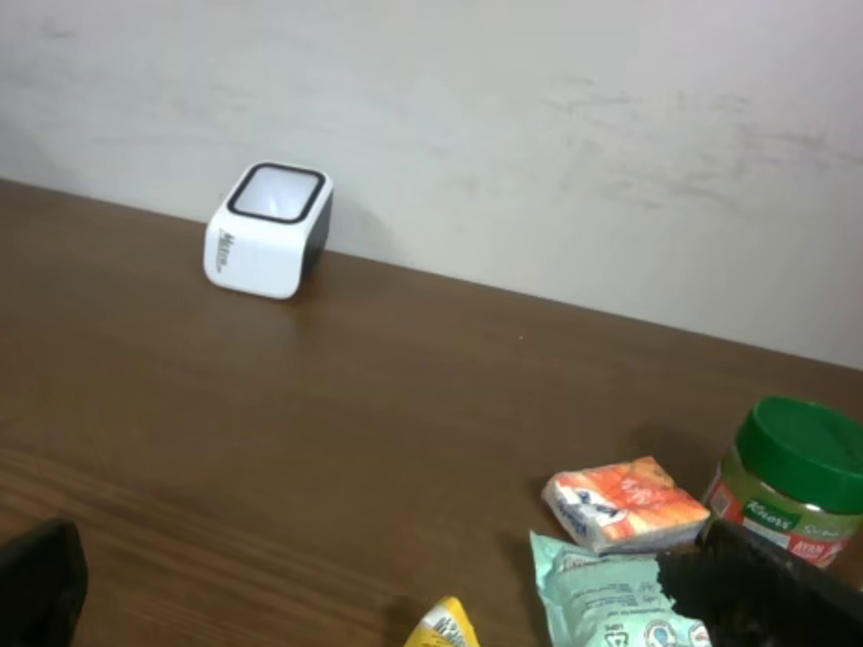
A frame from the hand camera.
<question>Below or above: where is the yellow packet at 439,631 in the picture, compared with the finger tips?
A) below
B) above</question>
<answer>A)</answer>
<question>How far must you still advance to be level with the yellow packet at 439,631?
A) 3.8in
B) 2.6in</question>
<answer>A)</answer>
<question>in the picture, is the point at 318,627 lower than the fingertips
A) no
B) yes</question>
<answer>B)</answer>
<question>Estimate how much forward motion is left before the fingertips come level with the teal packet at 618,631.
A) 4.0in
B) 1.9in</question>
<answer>A)</answer>
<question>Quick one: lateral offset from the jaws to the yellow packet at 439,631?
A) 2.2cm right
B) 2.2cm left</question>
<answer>A)</answer>
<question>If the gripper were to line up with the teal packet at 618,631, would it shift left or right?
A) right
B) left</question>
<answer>A)</answer>
